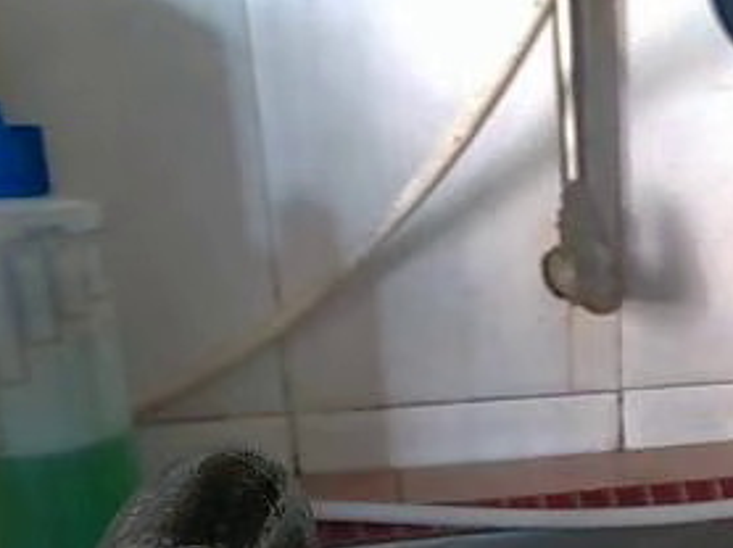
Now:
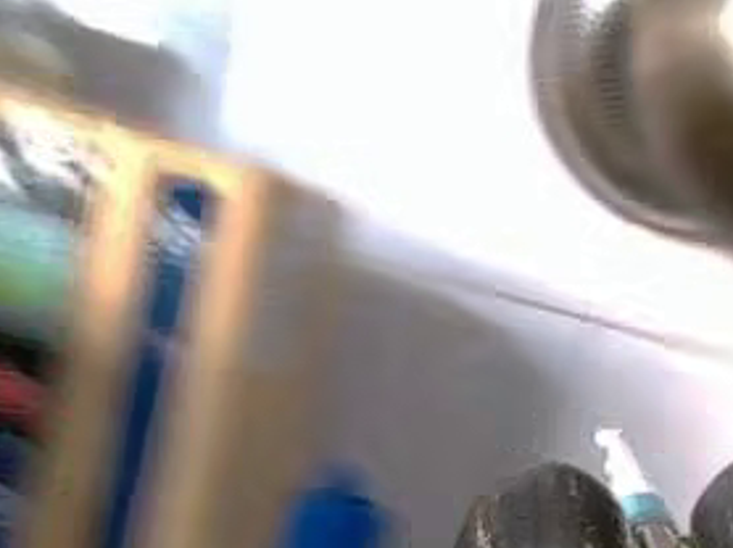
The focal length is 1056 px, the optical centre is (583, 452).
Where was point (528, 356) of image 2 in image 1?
[180, 8]
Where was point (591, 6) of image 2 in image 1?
out of view
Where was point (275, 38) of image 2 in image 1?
out of view
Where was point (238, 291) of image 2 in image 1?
out of view
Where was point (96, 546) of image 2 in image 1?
out of view
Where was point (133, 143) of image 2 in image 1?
out of view
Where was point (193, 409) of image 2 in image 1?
out of view
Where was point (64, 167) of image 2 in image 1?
out of view
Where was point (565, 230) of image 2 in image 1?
out of view
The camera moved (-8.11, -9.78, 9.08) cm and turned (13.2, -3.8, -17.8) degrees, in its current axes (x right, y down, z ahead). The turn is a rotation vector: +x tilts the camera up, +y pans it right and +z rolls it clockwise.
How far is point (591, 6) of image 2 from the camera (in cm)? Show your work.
Same point in image 1: out of view, so can't triangulate
Depth ~ 44.2 cm
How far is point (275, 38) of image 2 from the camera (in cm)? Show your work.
Same point in image 1: out of view, so can't triangulate
Depth ~ 45.8 cm
